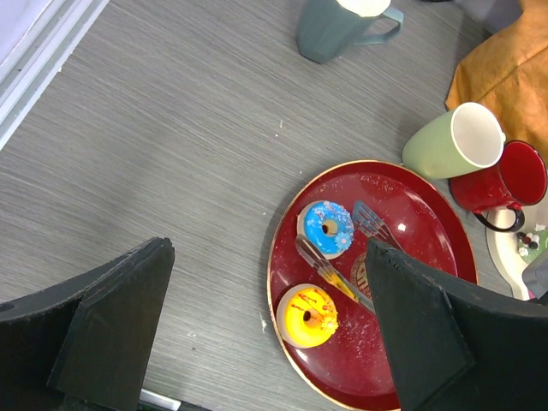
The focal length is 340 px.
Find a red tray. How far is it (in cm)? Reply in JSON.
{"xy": [347, 368], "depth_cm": 39.7}
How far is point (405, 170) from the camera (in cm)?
44.6
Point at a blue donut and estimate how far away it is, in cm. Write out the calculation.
Pixel: (326, 216)
Edge pixels: (328, 201), (328, 253)
Apparent span = 253 - 201 = 52 px
Physical span ≈ 6.1 cm
Depth = focal length * physical span / apparent span = 340 * 6.1 / 52 = 39.9 cm
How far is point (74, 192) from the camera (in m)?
0.340
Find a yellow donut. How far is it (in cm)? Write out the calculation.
Pixel: (306, 312)
Edge pixels: (296, 286), (315, 345)
Apparent span = sqrt((315 - 296)^2 + (345 - 286)^2) = 62 px
Physical span ≈ 6.6 cm
Depth = focal length * physical span / apparent span = 340 * 6.6 / 62 = 36.2 cm
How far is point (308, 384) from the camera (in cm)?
35.6
